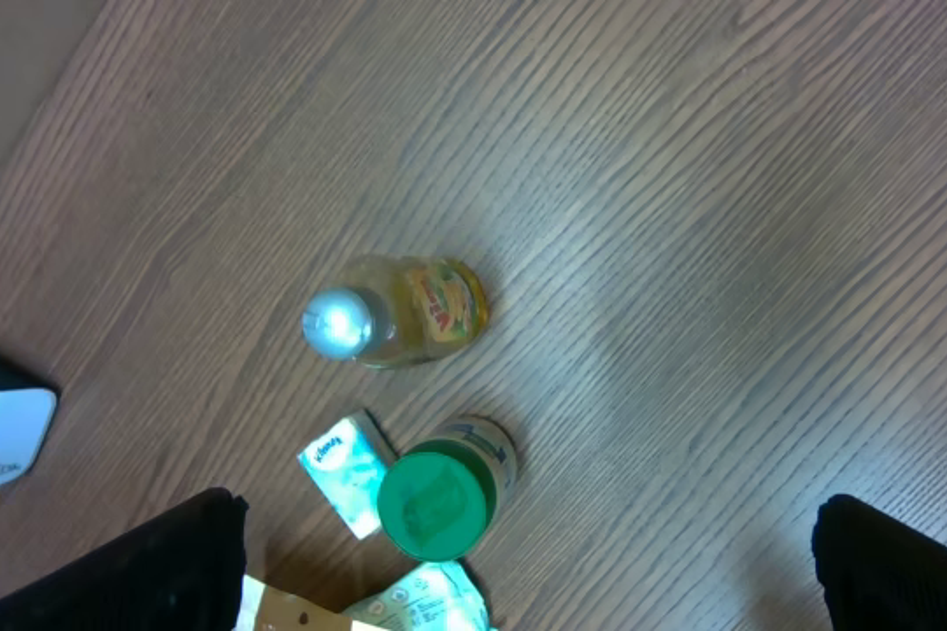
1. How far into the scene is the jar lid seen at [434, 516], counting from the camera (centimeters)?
32.5 cm.
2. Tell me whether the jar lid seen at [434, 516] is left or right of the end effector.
Left.
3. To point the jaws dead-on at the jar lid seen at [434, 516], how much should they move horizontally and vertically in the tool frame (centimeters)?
6.4 cm to the left; 16.9 cm down.
